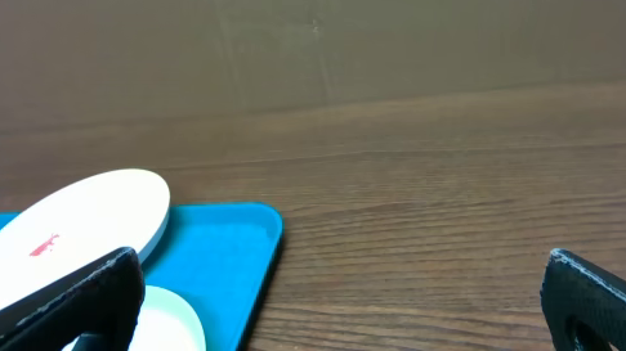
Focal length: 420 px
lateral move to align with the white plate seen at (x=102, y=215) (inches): 10 to the left
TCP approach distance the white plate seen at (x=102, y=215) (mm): 291
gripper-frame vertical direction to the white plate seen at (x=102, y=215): down
